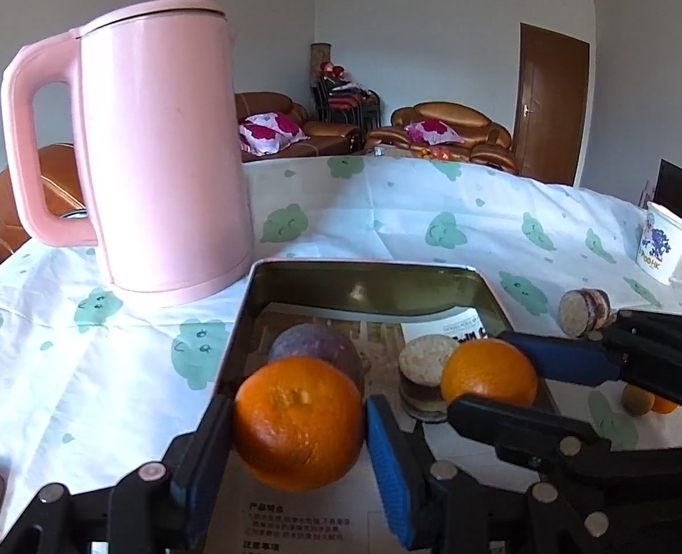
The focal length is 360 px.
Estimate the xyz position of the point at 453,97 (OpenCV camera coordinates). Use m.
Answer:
(1.392, -2.164, 3.695)

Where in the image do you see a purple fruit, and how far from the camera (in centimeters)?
(317, 345), 14.8 centimeters

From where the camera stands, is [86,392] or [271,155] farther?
[271,155]

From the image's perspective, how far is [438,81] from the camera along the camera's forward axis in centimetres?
367.0

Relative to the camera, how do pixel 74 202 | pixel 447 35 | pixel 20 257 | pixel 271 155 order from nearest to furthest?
pixel 20 257 < pixel 74 202 < pixel 271 155 < pixel 447 35

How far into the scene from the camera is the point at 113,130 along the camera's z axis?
0.600 ft

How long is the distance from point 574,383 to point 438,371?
66mm

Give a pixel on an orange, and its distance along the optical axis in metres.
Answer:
(298, 422), 0.098 metres

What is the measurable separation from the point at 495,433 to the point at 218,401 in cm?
9.3

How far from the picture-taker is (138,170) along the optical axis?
202 millimetres

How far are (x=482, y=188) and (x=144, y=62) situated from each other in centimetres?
39.9

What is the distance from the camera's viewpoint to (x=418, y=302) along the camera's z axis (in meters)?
0.241

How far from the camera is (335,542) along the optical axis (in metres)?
0.114

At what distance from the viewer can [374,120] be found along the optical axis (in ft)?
13.118

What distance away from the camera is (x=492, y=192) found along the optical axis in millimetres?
425

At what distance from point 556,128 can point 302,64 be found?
317.0cm

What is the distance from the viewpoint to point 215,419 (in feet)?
0.304

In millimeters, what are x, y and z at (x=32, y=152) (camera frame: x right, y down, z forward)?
(-207, -96, 162)

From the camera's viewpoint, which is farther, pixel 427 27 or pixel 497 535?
pixel 427 27
